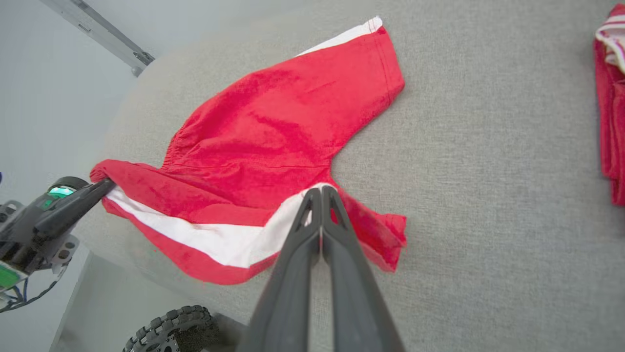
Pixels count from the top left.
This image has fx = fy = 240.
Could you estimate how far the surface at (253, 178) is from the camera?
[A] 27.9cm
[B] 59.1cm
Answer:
A
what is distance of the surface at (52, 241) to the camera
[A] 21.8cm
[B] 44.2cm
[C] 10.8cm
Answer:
A
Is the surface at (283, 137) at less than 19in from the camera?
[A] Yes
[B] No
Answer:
A
